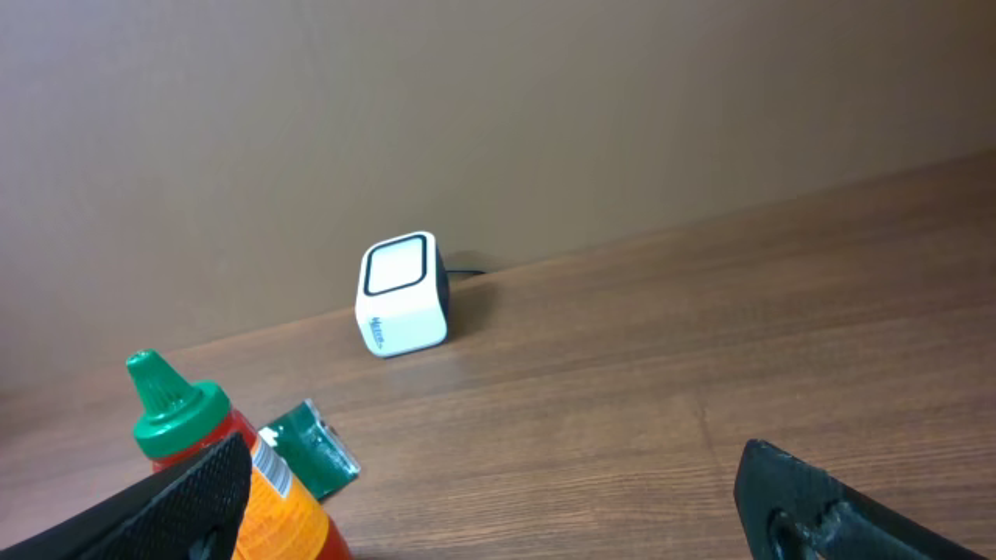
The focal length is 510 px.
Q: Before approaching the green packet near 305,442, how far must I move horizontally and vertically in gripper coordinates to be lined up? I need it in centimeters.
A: left: 16.1 centimetres, down: 23.3 centimetres
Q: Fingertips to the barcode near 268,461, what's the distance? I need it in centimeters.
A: about 19.0 centimetres
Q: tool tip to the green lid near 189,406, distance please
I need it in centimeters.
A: about 18.0 centimetres
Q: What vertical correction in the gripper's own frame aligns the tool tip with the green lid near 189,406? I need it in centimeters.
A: down: 6.9 centimetres
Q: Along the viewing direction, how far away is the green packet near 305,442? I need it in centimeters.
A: about 42.7 centimetres
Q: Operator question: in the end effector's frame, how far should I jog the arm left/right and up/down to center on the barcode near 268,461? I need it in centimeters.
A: left: 10.9 centimetres, down: 10.9 centimetres
